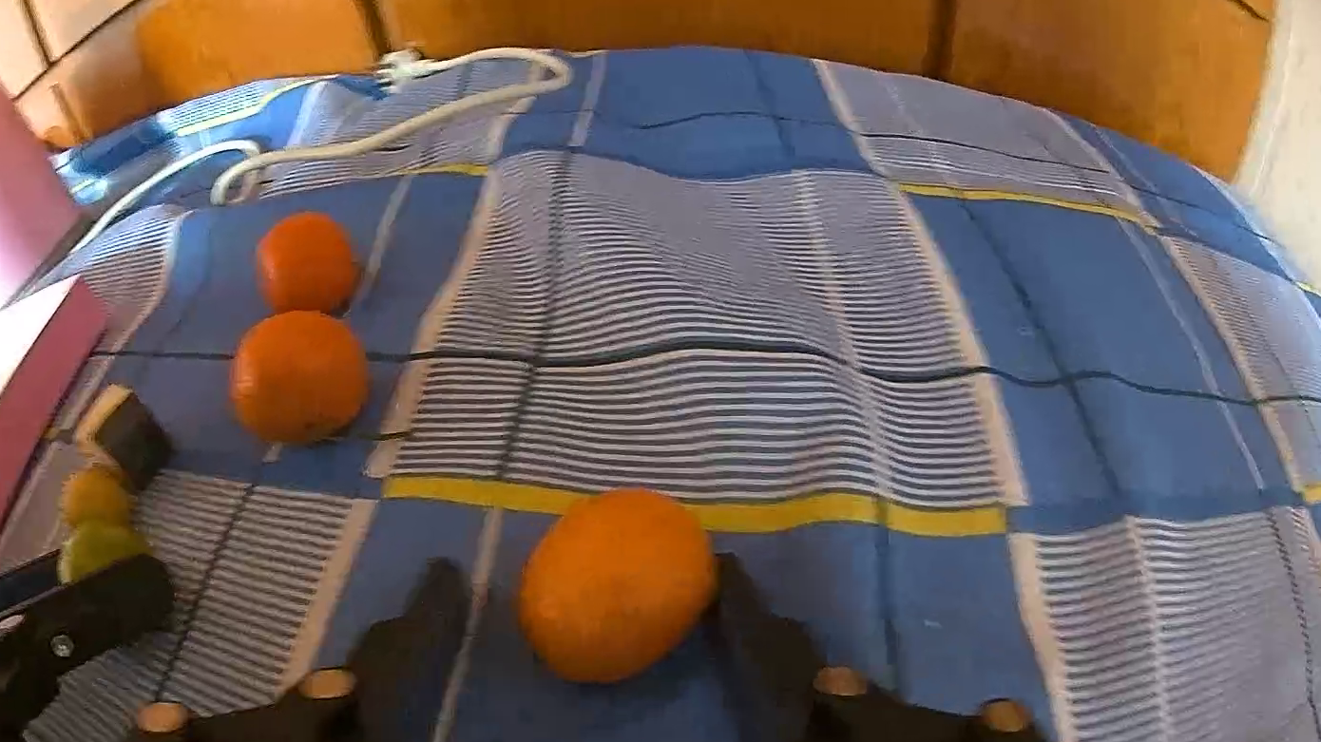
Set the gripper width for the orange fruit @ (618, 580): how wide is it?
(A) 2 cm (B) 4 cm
(B)
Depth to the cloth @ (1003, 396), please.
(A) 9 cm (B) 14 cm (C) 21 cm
(B)
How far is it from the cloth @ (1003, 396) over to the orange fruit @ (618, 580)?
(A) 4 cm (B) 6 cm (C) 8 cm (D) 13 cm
(D)
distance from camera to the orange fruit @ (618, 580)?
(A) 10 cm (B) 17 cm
(A)
